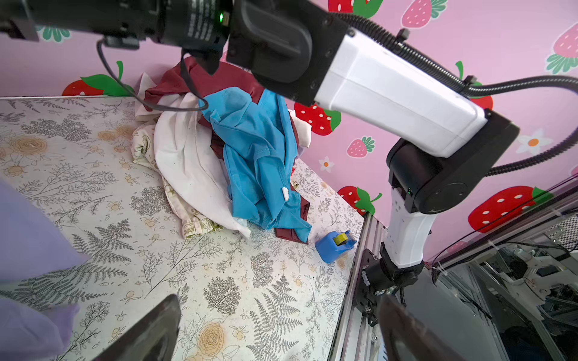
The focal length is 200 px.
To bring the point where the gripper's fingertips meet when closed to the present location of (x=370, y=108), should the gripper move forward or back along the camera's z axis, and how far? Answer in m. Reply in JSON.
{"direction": "forward", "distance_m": 0.077}

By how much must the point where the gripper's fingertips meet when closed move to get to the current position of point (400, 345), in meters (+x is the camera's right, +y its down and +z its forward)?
(0.047, 0.006, -0.016)

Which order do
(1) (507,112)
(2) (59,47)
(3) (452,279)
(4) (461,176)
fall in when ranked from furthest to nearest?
(3) (452,279) > (1) (507,112) > (2) (59,47) > (4) (461,176)

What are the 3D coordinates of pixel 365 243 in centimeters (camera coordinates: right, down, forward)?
(25.8, 16.3, 62.6)

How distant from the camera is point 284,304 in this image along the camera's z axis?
0.378m

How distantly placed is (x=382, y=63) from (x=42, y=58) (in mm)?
572

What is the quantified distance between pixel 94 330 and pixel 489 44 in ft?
2.989

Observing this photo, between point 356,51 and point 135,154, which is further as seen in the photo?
point 135,154

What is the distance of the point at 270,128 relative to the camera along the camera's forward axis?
1.423ft

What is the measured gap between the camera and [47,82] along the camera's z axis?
39.2 cm

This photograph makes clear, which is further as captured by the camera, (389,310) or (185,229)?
(185,229)

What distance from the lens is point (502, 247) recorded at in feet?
1.923

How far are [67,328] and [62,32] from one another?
1.540ft

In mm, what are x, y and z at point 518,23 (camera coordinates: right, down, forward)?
(537, -350, 461)

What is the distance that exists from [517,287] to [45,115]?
67.90 inches

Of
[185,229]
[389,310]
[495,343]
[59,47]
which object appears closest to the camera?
[389,310]

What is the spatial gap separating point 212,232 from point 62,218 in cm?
21.5

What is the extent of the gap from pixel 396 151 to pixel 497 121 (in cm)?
10.7

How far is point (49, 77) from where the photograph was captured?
391 mm

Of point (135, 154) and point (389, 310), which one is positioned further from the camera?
point (135, 154)

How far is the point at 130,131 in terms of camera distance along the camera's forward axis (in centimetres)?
45.5

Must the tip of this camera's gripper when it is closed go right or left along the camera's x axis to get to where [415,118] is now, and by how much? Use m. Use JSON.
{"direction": "right", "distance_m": 0.122}

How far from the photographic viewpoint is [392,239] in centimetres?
40.2

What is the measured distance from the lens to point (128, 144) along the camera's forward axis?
431 millimetres

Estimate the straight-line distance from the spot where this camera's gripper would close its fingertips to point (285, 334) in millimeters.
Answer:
313

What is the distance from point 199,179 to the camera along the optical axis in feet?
1.263

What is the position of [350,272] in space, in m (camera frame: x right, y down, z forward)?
(0.178, 0.208, 0.526)
